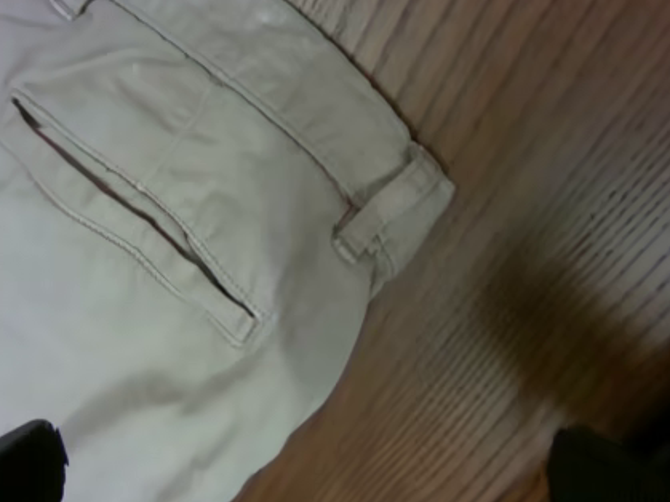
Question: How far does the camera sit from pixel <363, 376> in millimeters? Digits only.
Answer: 246

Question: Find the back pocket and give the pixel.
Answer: <127, 215>

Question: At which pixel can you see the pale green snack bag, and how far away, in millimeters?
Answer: not in frame

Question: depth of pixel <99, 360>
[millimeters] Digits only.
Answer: 253

